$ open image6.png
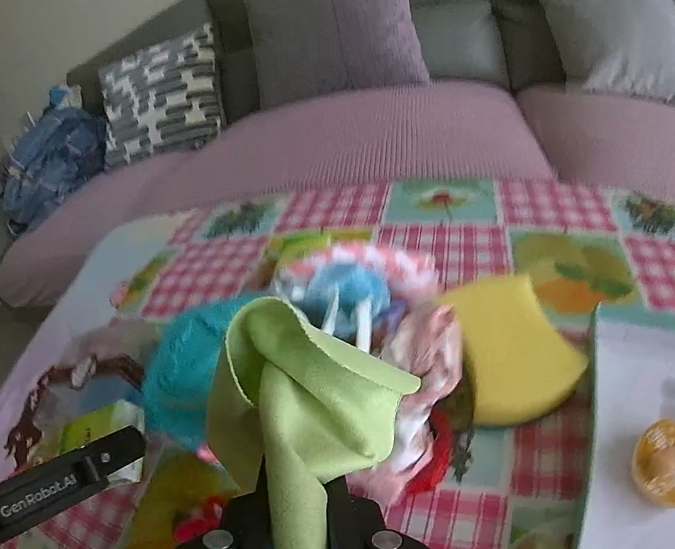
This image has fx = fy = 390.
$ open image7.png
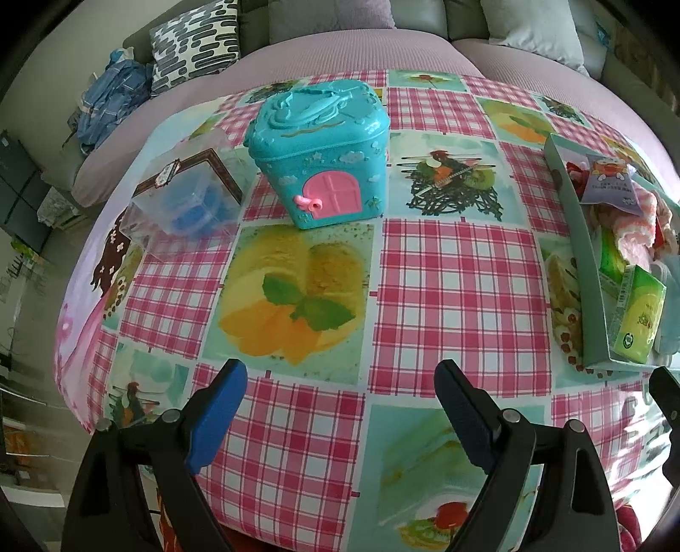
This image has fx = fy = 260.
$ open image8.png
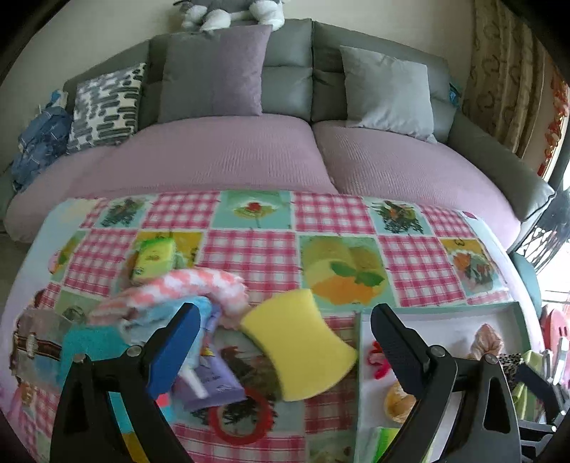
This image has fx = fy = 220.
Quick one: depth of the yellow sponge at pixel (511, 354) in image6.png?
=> 20.7 cm
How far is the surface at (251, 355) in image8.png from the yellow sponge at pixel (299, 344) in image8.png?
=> 5.4 cm
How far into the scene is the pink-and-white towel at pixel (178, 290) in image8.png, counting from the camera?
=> 16.8 cm
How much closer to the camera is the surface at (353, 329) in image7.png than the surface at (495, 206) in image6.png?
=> 21.3 cm
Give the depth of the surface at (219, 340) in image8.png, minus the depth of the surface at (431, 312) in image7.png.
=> 4.4 cm
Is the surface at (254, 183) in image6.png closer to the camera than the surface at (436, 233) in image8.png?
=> no
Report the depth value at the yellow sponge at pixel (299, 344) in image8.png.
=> 17.3 cm
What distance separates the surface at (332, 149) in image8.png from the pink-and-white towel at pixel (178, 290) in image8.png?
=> 56.5 cm
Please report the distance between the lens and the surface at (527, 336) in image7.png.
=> 13.6 cm
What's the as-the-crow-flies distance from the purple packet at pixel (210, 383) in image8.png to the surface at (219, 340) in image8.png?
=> 5.4 cm
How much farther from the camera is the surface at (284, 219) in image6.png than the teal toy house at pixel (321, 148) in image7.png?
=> 33.2 cm
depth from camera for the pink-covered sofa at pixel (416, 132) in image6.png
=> 57.4 cm
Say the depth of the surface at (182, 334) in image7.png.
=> 18.0 cm
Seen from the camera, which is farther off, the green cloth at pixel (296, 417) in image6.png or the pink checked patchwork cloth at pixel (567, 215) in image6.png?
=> the pink checked patchwork cloth
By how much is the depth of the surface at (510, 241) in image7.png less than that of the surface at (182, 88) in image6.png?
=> 76.9 cm
